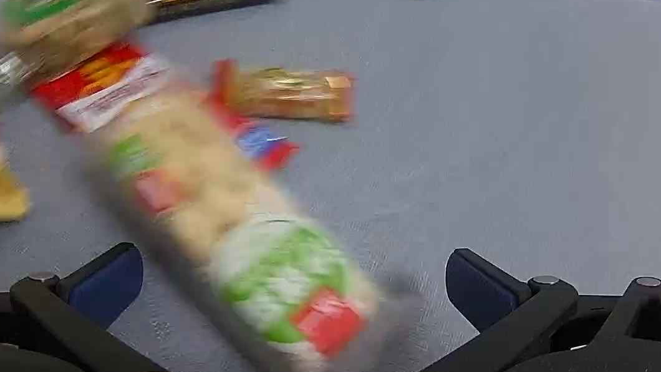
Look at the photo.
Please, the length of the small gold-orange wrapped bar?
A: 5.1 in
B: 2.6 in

B

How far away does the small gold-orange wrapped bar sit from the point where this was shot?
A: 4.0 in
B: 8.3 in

B

